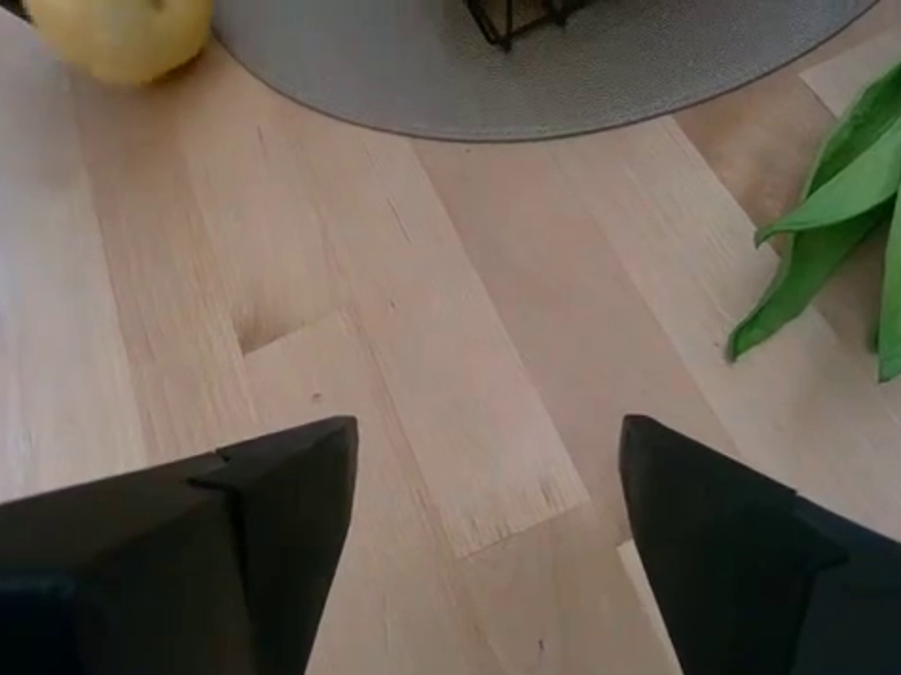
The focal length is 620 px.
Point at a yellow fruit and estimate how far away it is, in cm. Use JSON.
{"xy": [128, 38], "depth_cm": 26.4}
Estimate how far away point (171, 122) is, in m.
0.28
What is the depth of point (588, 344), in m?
0.21
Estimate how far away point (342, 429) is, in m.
0.10
